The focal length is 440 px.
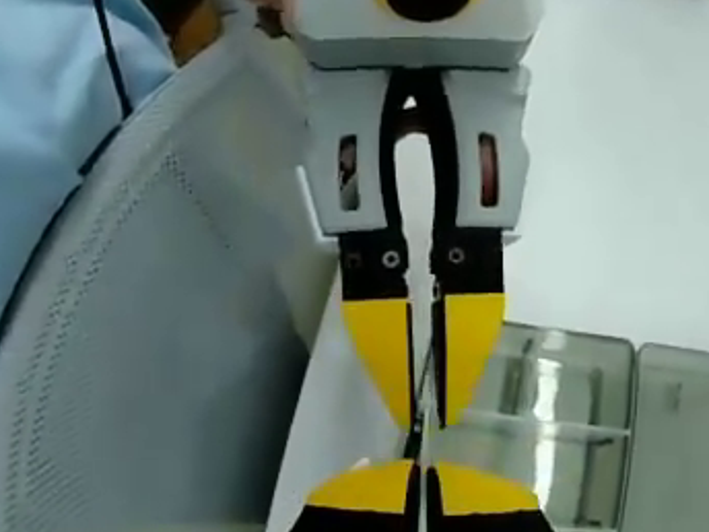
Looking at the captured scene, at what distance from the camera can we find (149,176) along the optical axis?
0.236 meters

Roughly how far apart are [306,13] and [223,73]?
162 mm

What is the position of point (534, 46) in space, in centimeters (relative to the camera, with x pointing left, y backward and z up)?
(-18.8, -40.3, 24.2)

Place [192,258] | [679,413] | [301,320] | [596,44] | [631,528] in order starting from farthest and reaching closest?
[596,44] → [301,320] → [192,258] → [679,413] → [631,528]

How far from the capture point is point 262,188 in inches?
11.86

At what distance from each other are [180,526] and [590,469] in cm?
26.3

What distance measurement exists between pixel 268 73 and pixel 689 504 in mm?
379

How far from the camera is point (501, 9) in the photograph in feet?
0.338

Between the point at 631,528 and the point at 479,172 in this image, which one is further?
the point at 631,528

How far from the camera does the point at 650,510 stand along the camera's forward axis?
0.560 ft

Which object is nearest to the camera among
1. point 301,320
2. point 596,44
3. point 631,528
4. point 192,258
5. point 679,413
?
point 631,528

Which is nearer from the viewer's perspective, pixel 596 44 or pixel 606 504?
pixel 606 504

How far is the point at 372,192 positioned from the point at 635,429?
190 mm

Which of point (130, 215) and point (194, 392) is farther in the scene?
point (194, 392)

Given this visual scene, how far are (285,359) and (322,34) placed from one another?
9.92 inches

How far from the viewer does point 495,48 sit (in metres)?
0.123

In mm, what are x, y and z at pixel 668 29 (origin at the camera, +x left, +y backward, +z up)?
(-392, -395, 315)

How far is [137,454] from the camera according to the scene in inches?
9.05

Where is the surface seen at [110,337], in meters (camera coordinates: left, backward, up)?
(0.145, -0.225, -0.040)

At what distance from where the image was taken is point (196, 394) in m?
0.272

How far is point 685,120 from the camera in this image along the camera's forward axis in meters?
0.321

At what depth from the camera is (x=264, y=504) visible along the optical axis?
1.007 feet

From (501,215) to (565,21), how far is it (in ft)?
1.459
